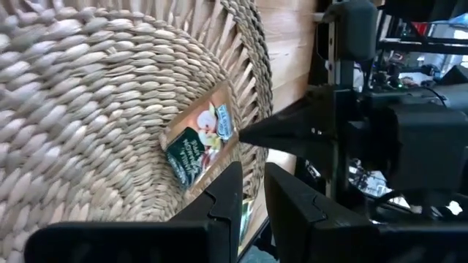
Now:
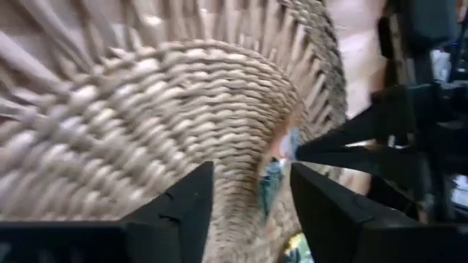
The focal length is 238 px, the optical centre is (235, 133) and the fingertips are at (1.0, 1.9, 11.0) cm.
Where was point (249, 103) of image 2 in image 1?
[177, 78]
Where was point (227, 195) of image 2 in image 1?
[152, 163]
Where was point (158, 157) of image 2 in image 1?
[78, 117]
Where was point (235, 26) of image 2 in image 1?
[164, 4]
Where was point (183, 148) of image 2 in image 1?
[107, 113]
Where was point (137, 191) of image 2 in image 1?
[55, 148]
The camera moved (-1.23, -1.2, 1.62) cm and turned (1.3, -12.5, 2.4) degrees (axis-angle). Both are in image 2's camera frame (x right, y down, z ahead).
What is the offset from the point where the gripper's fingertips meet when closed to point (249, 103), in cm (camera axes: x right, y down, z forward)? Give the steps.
In image 1: (177, 78)
Lens distortion: small
Corrected for the turn = (177, 78) rotated by (-1.3, 12.5, -2.4) degrees = (228, 87)
Disparity in x = 228 − 249 = -21 px
Pixels from centre = 228 − 235 = -7 px
Depth = (focal length × move right − pixels from centre × move ahead) ÷ disparity = (238 × (-1.23) − (-7) × 1.62) ÷ (-21) = (-292.74 − (-11.34)) ÷ (-21) = -281.4 ÷ (-21) = 13.4 cm
Right of the camera = (x − centre x) × depth ÷ focal length = (249 − 235) × 13.4 ÷ 238 = 0.8 cm
Down from the camera = (y − centre y) × depth ÷ focal length = (103 − 133) × 13.4 ÷ 238 = -1.7 cm
Offset = (right, down, depth) − fingertips = (0.8, -1.7, 13.4) − (1.0, 1.9, 11.0) = (-0.2, -3.6, 2.4) cm
Between the fingers? no
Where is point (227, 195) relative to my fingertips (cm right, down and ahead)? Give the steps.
In image 1: (152, 163)
Lens distortion: small
Corrected for the turn = (152, 163) rotated by (-1.3, 12.5, -2.4) degrees = (208, 169)
Disparity in y = 169 − 195 = -26 px
Pixels from centre = 169 − 133 = 36 px
Depth = (focal length × move down − pixels from centre × move ahead) ÷ disparity = (238 × (-1.2) − 36 × 1.62) ÷ (-26) = (-285.6 − 58.32) ÷ (-26) = -343.92 ÷ (-26) = 13.2 cm
Right of the camera = (x − centre x) × depth ÷ focal length = (227 − 235) × 13.2 ÷ 238 = -0.4 cm
Down from the camera = (y − centre y) × depth ÷ focal length = (195 − 133) × 13.2 ÷ 238 = 3.4 cm
Offset = (right, down, depth) − fingertips = (-0.4, 3.4, 13.2) − (1.0, 1.9, 11.0) = (-1.4, 1.5, 2.2) cm
Between the fingers? no
